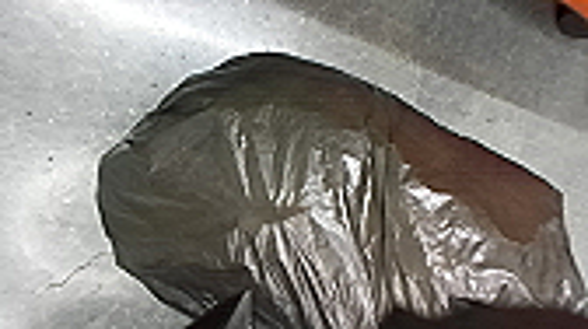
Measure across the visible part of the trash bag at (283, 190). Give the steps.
True size ≈ 33.2 cm
Edge pixels: (99, 190), (554, 190)
Size in pixels = 554 - 99 = 455 px
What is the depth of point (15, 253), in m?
0.314
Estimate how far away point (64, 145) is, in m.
0.317
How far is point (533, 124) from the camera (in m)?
0.636
